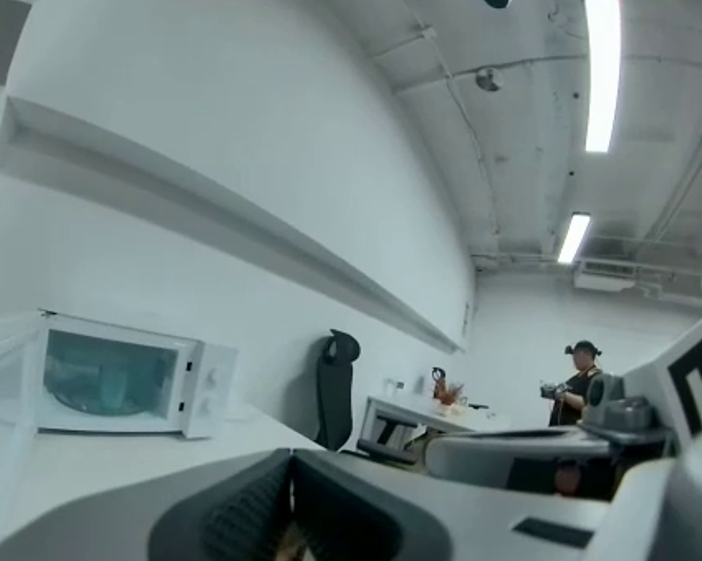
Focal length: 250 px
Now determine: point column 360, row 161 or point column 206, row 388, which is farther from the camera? point column 360, row 161
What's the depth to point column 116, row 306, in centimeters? 52
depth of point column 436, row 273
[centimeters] 241
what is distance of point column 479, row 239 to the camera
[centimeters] 365
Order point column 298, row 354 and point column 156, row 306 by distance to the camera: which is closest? point column 156, row 306
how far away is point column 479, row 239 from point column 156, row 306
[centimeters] 398
